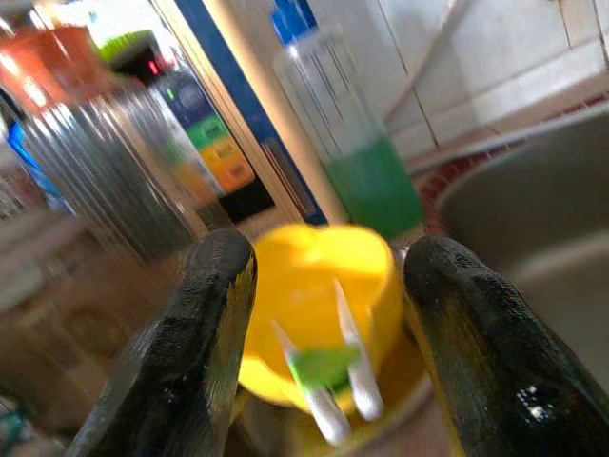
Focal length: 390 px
Operator: Give me the depth of the point at (422, 29). No need to be exact.
Robot: Approx. 430 millimeters
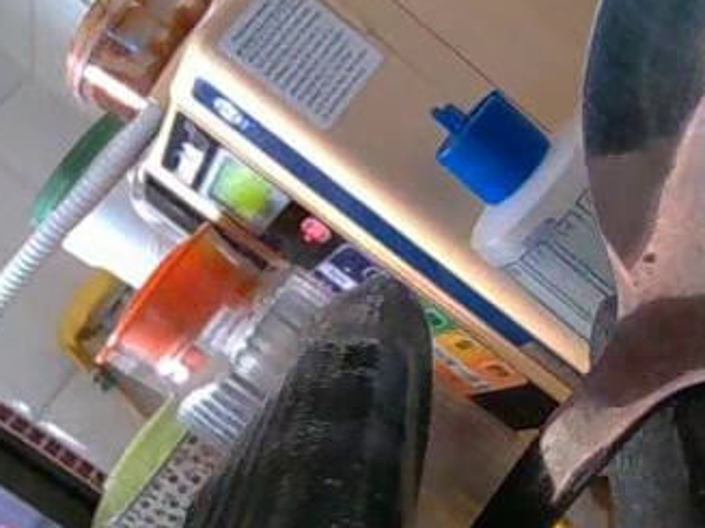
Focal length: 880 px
Operator: Give me the depth of the point at (404, 72). No need to be exact.
Robot: Approx. 324 millimeters
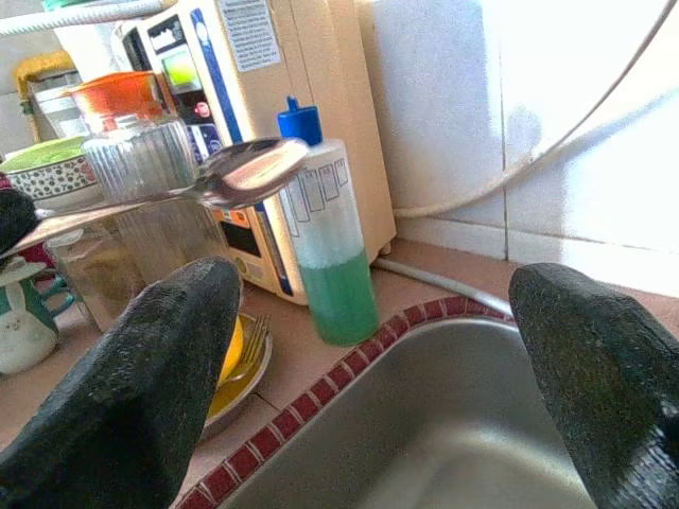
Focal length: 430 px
Operator: Give me the depth of the point at (312, 227). No need to be exact.
Robot: Approx. 324 millimeters
